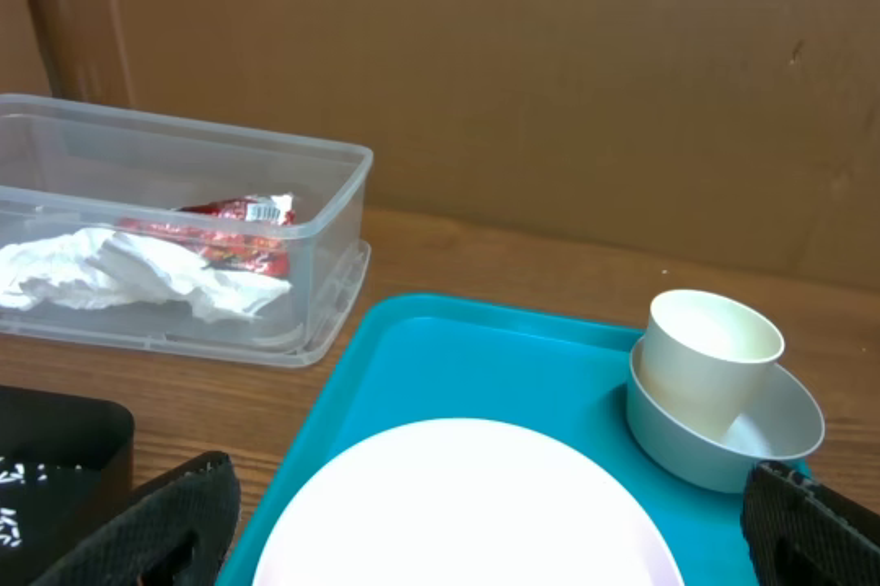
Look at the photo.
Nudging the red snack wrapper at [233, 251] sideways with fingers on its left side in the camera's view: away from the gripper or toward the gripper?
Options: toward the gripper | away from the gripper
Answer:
toward the gripper
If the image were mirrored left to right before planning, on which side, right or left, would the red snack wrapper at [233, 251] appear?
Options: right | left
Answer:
right
